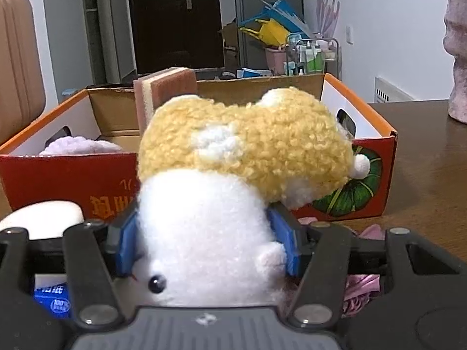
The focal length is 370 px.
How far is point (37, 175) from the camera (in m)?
0.279
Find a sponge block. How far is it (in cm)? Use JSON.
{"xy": [158, 87], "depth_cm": 35.9}
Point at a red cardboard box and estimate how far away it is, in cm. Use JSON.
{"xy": [101, 182], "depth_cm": 27.5}
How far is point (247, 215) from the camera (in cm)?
11.7
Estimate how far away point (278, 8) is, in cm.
252.2
